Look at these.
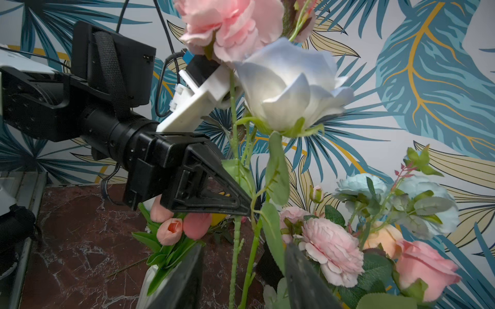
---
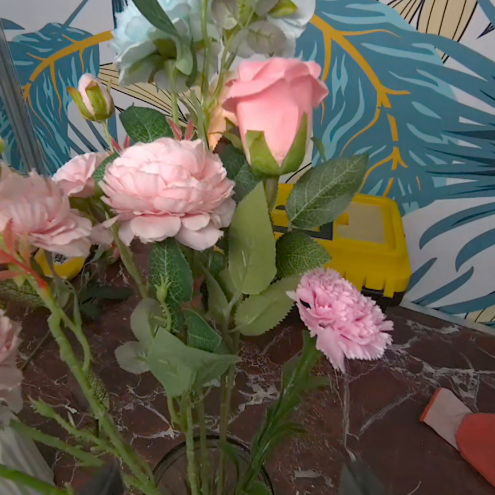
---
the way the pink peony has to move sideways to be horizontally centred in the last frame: right.
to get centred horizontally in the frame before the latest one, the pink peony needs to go left.
